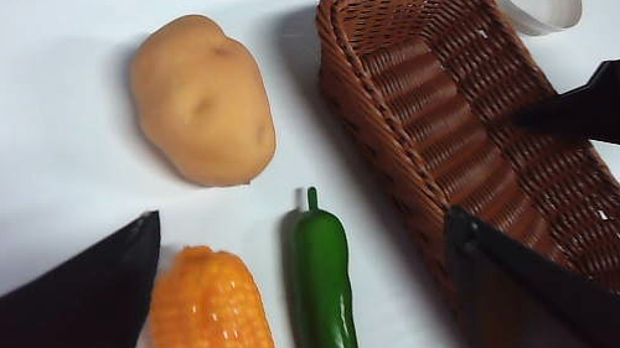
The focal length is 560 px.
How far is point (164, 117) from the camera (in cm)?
26.9
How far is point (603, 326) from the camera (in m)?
0.080
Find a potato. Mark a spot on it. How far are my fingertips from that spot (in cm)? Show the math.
Where the fingertips would meet: at (303, 228), depth ≈ 13.3 cm
Potato: at (203, 99), depth ≈ 26.9 cm
Ahead = object depth − fingertip depth = 26.9 − 13.3 = 13.6 cm
Right of the fingertips ≈ -4.7 cm
Down from the fingertips ≈ -3.4 cm
Total distance = √(ahead² + right² + down²) = √(13.6² + (-4.7)² + (-3.4)²) = 14.8 cm
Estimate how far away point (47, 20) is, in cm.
31.3
